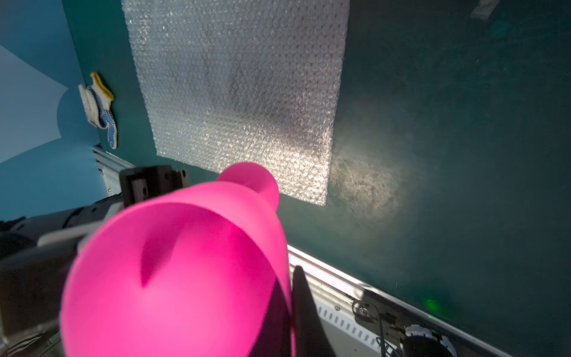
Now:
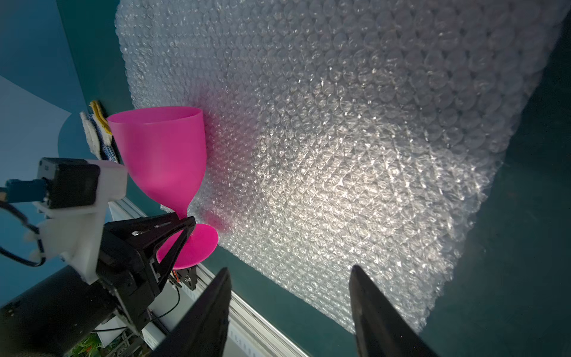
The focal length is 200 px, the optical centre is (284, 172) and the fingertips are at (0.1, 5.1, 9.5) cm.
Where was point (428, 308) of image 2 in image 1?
[324, 176]
